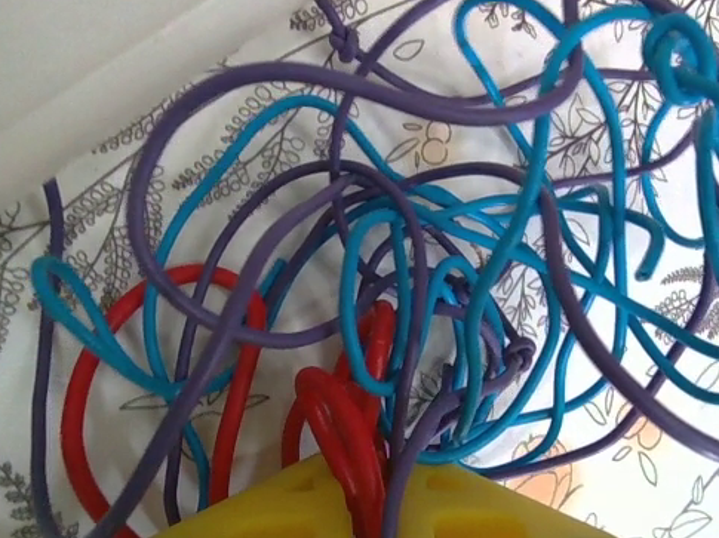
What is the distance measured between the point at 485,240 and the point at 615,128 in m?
0.037

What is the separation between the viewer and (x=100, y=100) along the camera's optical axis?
6.0 centimetres

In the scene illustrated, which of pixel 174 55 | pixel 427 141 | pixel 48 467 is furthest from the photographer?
pixel 427 141

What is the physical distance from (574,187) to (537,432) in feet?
0.161

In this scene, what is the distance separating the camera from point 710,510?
5.05 inches

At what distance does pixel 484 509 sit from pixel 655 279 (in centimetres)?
7.5

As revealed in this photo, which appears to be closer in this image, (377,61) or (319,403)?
(319,403)

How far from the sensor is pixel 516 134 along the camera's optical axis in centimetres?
10.9

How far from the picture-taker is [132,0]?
5.7 centimetres

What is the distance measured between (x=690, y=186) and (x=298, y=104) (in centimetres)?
8.9

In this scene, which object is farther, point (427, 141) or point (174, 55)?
point (427, 141)

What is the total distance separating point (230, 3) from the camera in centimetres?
6.4

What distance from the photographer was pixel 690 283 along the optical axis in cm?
12.6

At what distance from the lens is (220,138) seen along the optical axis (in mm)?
94

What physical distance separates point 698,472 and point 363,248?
0.310ft

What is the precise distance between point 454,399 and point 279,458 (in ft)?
0.102

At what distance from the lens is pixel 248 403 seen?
0.095m

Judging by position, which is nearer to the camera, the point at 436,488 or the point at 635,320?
the point at 436,488

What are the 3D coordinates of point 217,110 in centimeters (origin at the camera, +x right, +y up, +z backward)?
(-2.3, 2.6, -9.4)

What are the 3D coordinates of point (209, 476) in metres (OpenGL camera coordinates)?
(-0.023, -0.032, -0.089)

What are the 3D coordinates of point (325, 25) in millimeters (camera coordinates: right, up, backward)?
(-6, 42, -99)

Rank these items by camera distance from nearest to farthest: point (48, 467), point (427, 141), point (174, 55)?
point (174, 55) → point (48, 467) → point (427, 141)

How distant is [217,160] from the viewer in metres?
0.094
